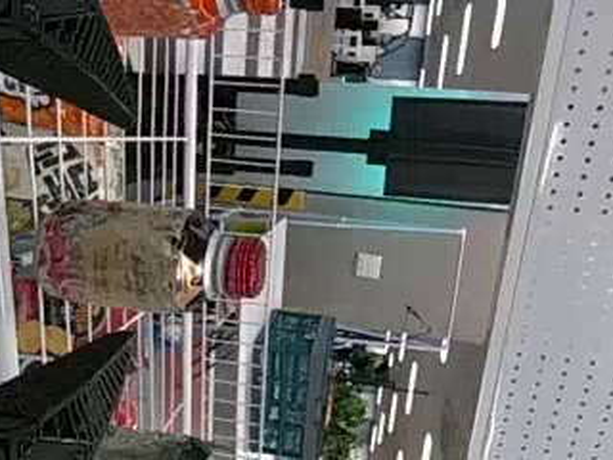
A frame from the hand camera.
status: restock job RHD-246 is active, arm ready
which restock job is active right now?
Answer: RHD-246
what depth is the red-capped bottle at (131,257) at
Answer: Approx. 0.25 m.
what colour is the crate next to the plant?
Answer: dark teal
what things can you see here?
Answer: there's a wire rack, some bottles, packaged goods, a teal crate, a green plant, a dark screen and black gripper fingers.
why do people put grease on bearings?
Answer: grease cuts friction and wear so the bearing turns smoothly and lasts longer.
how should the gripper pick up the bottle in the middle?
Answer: close the fingers gently around the middle of its body and keep it upright so it doesn't tip or get crushed.
